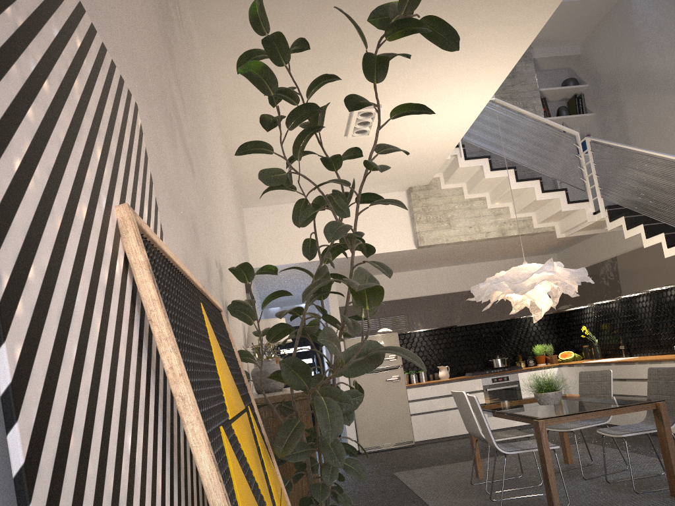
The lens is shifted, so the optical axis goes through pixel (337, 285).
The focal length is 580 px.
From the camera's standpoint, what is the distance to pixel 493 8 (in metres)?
4.00

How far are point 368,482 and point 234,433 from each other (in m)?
5.33

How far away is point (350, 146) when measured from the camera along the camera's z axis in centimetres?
613

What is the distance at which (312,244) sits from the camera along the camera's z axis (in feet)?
9.99

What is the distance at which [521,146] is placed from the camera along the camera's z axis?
23.2ft

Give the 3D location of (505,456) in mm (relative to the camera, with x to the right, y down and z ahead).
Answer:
(1308, 1335, 4549)

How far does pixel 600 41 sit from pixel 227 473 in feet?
28.7

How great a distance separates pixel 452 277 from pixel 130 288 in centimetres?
912

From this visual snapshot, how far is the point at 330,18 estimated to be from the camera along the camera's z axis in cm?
385

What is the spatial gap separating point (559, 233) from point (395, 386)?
3.20 metres

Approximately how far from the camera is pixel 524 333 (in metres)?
9.76

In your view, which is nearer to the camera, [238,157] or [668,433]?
[668,433]

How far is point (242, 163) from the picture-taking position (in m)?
6.17

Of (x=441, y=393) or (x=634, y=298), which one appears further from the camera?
(x=441, y=393)

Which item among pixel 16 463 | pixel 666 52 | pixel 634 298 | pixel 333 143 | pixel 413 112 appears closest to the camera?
pixel 16 463

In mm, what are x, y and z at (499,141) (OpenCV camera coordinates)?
(1969, -1735, 7072)

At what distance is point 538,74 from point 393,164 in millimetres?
3662

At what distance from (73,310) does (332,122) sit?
16.5 ft

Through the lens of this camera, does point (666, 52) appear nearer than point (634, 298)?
Yes

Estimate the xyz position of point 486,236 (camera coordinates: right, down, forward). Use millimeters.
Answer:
(1989, -655, 7810)

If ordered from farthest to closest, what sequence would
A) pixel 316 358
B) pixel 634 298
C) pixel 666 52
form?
pixel 316 358, pixel 634 298, pixel 666 52

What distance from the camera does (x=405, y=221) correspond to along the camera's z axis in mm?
7939

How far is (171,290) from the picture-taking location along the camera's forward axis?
1261mm
